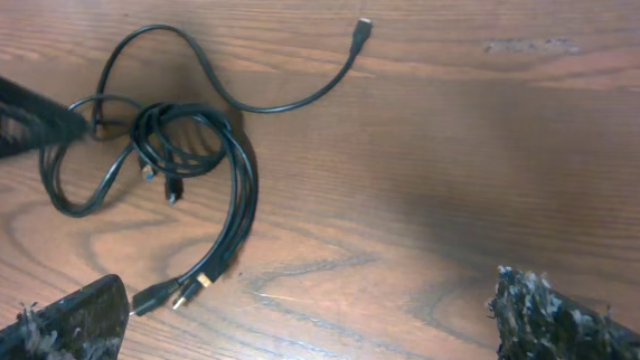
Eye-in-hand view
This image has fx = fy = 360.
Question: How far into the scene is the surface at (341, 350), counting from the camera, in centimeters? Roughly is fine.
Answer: 28 cm

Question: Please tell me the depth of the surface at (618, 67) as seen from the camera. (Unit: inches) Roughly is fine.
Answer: 13 in

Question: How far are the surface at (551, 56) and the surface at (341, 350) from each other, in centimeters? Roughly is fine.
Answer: 32 cm

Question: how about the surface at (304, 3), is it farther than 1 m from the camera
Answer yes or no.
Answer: no

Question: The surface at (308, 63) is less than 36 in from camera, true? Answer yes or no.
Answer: yes

